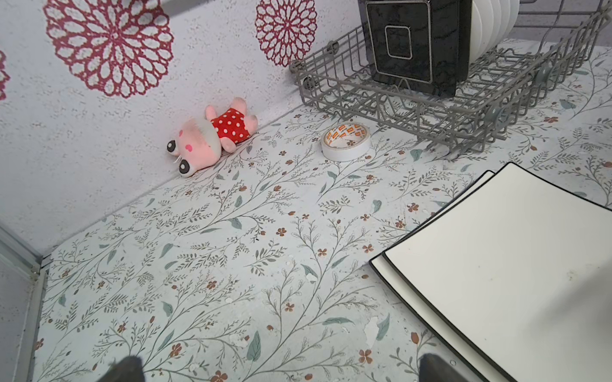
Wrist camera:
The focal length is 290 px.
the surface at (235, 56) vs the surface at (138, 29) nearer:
surface at (138, 29)
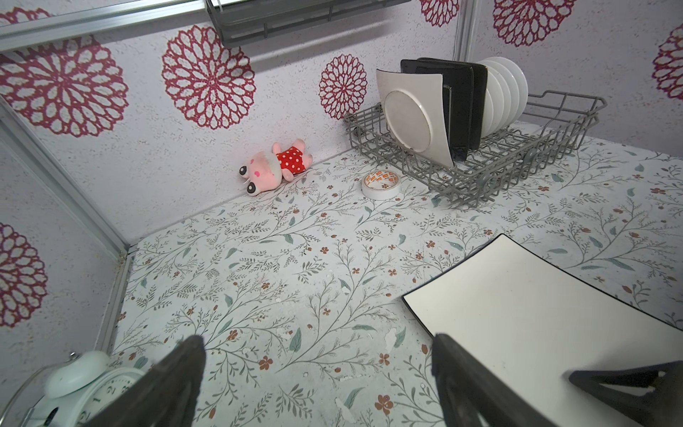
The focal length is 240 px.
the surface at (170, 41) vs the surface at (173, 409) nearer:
surface at (173, 409)
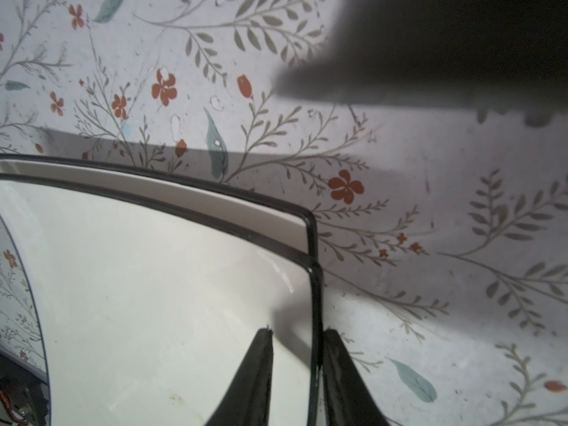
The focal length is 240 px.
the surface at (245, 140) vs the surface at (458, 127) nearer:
surface at (458, 127)
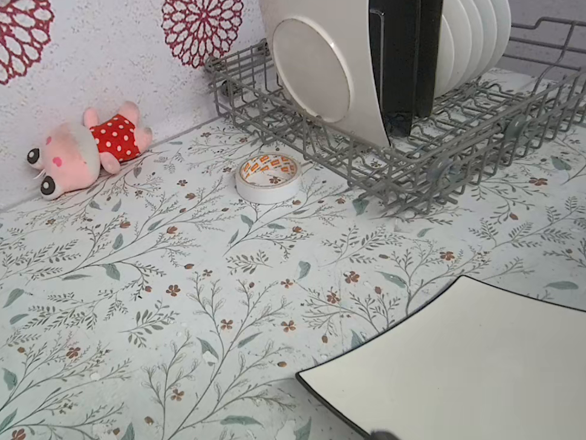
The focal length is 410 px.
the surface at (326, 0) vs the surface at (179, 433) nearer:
surface at (179, 433)
